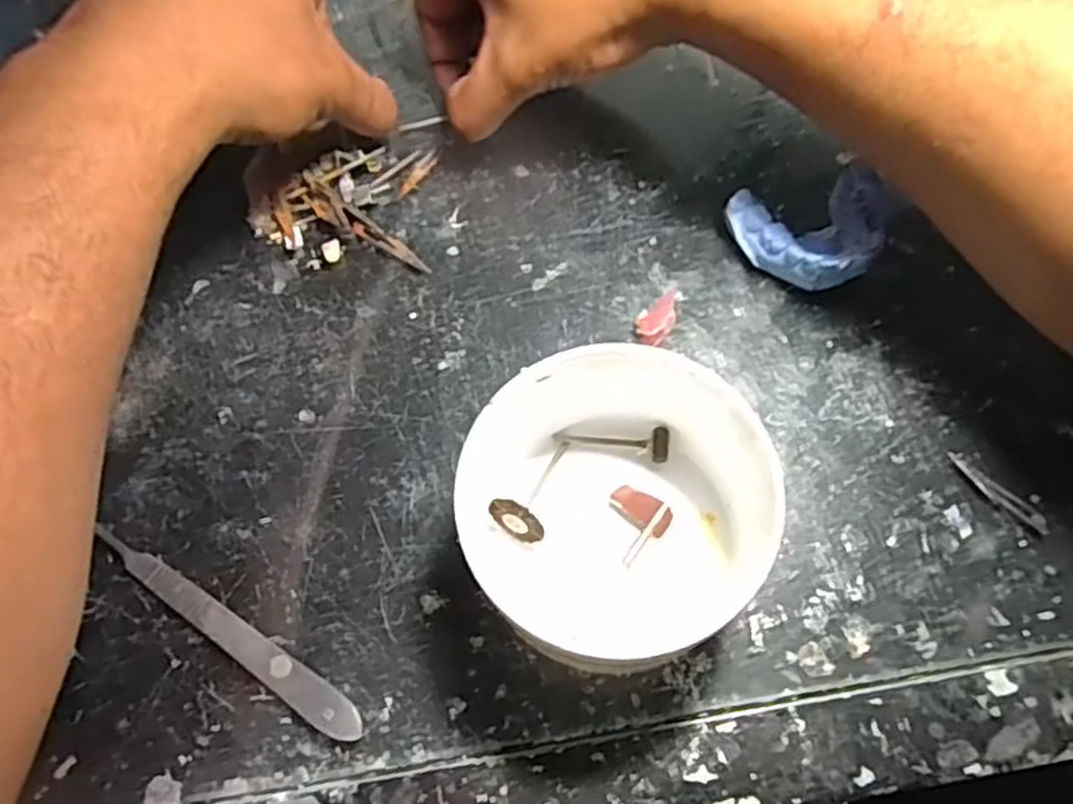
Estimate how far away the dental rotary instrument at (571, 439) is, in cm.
27.9
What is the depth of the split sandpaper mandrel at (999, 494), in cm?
27.9
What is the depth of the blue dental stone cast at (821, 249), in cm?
30.3
